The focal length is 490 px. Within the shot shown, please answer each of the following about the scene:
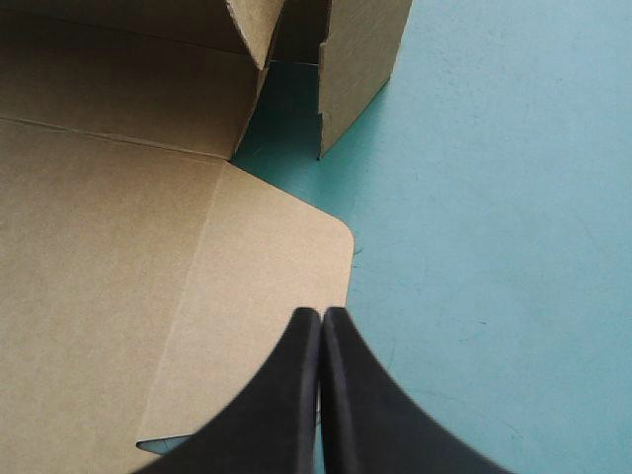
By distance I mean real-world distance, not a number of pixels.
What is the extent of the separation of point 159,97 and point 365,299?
0.689 feet

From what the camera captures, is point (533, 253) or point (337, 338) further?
point (533, 253)

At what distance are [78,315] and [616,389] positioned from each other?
32.1 cm

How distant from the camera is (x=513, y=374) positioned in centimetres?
29.1

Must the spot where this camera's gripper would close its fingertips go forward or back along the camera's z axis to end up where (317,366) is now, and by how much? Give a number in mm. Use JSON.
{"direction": "back", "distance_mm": 27}

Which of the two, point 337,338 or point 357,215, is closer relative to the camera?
point 337,338

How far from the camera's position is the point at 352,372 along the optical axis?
8.8cm

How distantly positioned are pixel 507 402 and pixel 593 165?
18.8 centimetres

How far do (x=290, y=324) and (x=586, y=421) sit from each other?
0.26 m

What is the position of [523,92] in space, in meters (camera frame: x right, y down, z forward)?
(0.164, -0.096, 0.386)

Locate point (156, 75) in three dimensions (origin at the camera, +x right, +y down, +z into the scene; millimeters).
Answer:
(-119, -105, 370)

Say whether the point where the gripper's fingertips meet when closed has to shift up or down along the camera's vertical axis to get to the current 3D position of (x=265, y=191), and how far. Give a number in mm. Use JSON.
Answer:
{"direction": "up", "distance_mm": 48}

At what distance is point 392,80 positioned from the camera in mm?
383

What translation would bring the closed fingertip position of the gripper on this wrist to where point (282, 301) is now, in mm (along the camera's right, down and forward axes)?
(-21, 22, 179)

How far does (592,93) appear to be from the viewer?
15.38 inches

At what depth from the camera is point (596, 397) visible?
0.29 meters

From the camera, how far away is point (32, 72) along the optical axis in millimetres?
363

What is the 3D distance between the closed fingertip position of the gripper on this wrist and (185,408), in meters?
0.18

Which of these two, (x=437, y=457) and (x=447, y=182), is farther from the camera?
(x=447, y=182)

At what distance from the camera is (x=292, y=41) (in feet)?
1.20

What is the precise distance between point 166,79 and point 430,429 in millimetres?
350

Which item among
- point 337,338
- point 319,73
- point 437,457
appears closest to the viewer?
point 437,457

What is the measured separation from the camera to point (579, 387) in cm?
29.1

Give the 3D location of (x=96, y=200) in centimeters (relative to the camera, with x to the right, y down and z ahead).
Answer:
(-14.3, -0.9, 32.2)

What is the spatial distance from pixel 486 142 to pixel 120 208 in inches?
10.31

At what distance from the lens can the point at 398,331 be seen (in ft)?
0.98

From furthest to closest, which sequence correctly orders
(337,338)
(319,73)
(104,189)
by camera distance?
(104,189) → (319,73) → (337,338)
